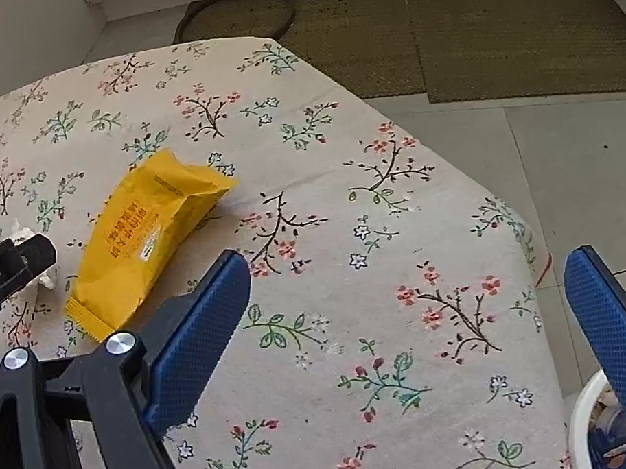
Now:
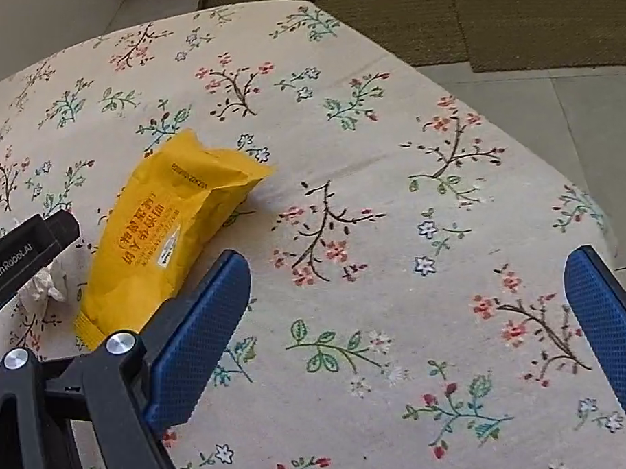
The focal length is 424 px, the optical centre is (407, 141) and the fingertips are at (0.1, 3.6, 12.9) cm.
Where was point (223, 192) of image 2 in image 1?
[197, 199]
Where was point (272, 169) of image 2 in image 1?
[237, 181]
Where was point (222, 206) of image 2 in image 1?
[195, 210]
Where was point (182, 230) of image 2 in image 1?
[162, 229]
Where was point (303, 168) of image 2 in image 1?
[261, 181]
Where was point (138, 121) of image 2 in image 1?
[123, 140]
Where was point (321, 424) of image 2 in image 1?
[270, 391]
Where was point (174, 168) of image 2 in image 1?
[156, 179]
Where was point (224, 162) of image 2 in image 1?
[197, 175]
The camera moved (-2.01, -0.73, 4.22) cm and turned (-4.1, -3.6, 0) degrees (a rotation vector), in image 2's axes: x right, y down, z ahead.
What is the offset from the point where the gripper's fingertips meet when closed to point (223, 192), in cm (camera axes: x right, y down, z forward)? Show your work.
Same point in image 1: (197, 199)
Lens distortion: too large to triangulate
Depth ≈ 18.0 cm
Right of the camera ≈ -8.4 cm
Down from the camera ≈ 2.3 cm
Offset = (right, down, depth) - fingertips = (-8.4, 2.3, 18.0) - (0.1, 3.6, 12.9) = (-8.5, -1.3, 5.1) cm
Would the fingertips close on that exact spot? no
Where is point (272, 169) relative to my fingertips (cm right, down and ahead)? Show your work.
Same point in image 1: (237, 181)
Lens distortion: too large to triangulate
Depth ≈ 19.8 cm
Right of the camera ≈ -6.5 cm
Down from the camera ≈ 1.3 cm
Offset = (right, down, depth) - fingertips = (-6.5, 1.3, 19.8) - (0.1, 3.6, 12.9) = (-6.6, -2.3, 6.9) cm
Would the fingertips close on that exact spot? no
